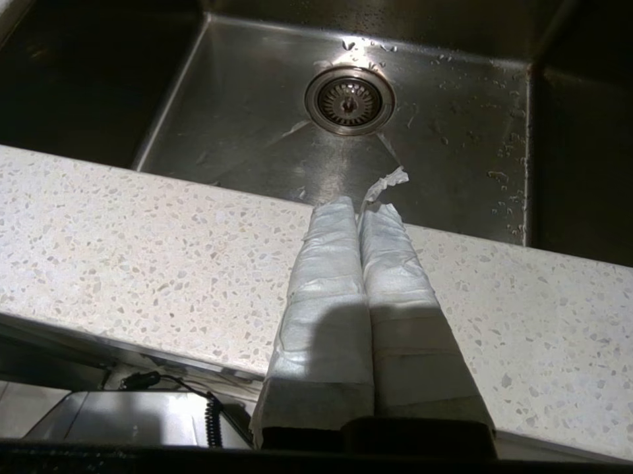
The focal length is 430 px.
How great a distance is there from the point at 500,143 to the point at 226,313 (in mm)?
449

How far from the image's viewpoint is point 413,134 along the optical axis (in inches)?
21.48

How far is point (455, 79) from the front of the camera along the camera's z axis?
578 millimetres

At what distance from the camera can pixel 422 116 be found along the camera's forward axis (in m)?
0.555

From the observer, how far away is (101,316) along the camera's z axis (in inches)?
8.67

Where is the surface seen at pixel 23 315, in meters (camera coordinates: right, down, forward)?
(-0.153, 0.041, 0.218)

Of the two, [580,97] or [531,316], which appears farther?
[580,97]

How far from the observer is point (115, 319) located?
0.220m

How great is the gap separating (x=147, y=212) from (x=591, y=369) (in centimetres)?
25.4

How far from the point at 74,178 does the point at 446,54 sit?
521 mm

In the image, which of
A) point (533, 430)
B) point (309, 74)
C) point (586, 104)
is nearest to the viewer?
point (533, 430)

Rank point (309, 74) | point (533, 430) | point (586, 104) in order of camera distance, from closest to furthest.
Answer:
point (533, 430)
point (586, 104)
point (309, 74)

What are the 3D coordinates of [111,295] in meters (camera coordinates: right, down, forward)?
(-0.111, 0.032, 0.226)

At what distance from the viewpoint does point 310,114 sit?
0.568 meters

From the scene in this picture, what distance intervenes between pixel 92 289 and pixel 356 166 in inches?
14.31

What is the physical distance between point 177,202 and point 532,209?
41.3 centimetres

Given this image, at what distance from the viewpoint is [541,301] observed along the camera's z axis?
227 millimetres

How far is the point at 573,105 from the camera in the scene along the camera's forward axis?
46.2cm

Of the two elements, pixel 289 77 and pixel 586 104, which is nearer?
pixel 586 104

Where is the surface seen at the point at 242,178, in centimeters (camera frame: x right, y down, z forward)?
(-9.3, -7.3, 52.9)

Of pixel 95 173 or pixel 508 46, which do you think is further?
pixel 508 46

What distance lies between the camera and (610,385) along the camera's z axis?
0.208m
